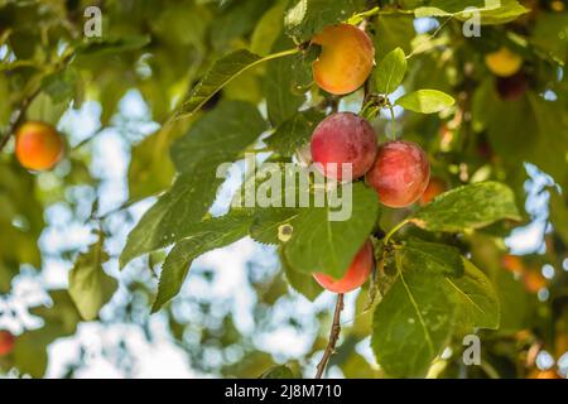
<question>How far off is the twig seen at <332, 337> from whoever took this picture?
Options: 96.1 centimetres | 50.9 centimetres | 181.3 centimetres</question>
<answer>50.9 centimetres</answer>
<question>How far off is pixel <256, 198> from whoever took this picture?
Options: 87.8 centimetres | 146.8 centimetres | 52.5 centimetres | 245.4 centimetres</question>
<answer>52.5 centimetres</answer>
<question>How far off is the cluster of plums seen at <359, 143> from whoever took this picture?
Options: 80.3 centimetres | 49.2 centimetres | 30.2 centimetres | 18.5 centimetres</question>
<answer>49.2 centimetres</answer>
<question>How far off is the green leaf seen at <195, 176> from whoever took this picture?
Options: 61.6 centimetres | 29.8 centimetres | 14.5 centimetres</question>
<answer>61.6 centimetres</answer>
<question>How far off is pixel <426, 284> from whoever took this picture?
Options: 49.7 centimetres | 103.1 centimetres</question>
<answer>49.7 centimetres</answer>
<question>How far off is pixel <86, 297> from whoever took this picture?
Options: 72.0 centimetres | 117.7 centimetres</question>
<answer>72.0 centimetres</answer>
